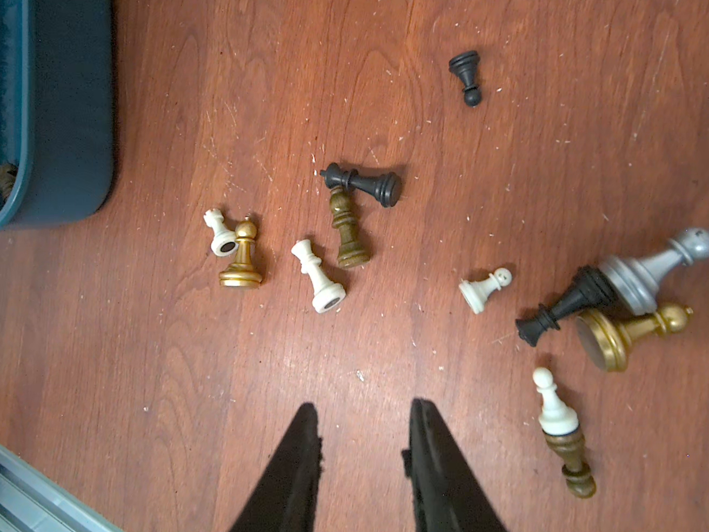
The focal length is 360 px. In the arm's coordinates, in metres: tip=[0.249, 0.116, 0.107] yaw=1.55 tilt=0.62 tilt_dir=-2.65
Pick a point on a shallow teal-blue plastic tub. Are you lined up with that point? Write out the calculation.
Shallow teal-blue plastic tub: at (81, 84)
Where the gripper would land if lowered vertically: (436, 336)
Gap right in the picture ~ -0.244 m
Gap up in the picture ~ 0.149 m
Picture right, in the arm's axes = (cos(yaw), sin(yaw)) = (cos(1.55), sin(1.55)) = (0.021, 1.000)
Picture up, in the arm's axes = (-sin(yaw), cos(yaw)) = (-1.000, 0.021)
Move = gap right * picture right + gap up * picture up = -0.244 * (0.021, 1.000) + 0.149 * (-1.000, 0.021) = (-0.154, -0.241) m
New position = tip + move = (0.249, 0.116) + (-0.154, -0.241) = (0.095, -0.125) m
Distance to move = sqrt((-0.154)**2 + (-0.241)**2) = 0.286 m
Lined up (within 0.02 m)? 0.286 >= 0.02, so no
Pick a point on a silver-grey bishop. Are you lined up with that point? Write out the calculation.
Silver-grey bishop: at (654, 268)
Where the gripper would land if lowered vertically: (436, 336)
Gap right in the picture ~ 0.089 m
Gap up in the picture ~ 0.036 m
Picture right, in the arm's axes = (cos(yaw), sin(yaw)) = (cos(1.55), sin(1.55)) = (0.021, 1.000)
Picture up, in the arm's axes = (-sin(yaw), cos(yaw)) = (-1.000, 0.021)
Move = gap right * picture right + gap up * picture up = 0.089 * (0.021, 1.000) + 0.036 * (-1.000, 0.021) = (-0.034, 0.090) m
New position = tip + move = (0.249, 0.116) + (-0.034, 0.090) = (0.215, 0.206) m
Distance to move = sqrt((-0.034)**2 + 0.090**2) = 0.096 m
Lined up (within 0.02 m)? 0.096 >= 0.02, so no
